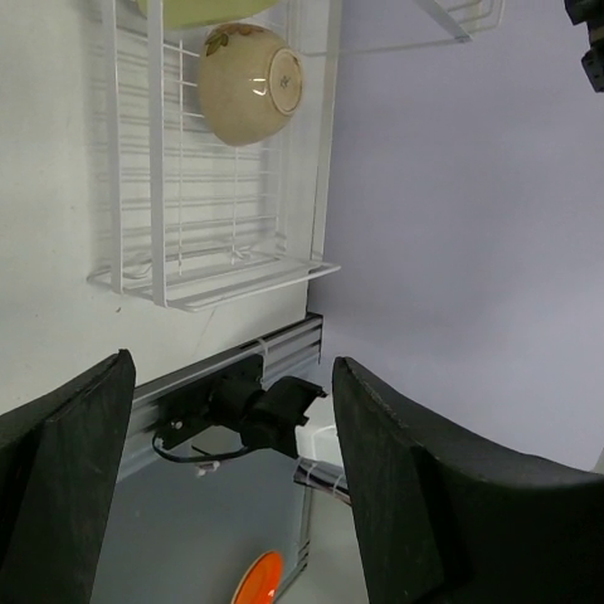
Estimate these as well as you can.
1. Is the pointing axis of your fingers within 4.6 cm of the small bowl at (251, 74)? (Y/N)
N
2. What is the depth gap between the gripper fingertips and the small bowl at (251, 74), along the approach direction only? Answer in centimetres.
About 36.3 cm along the axis.
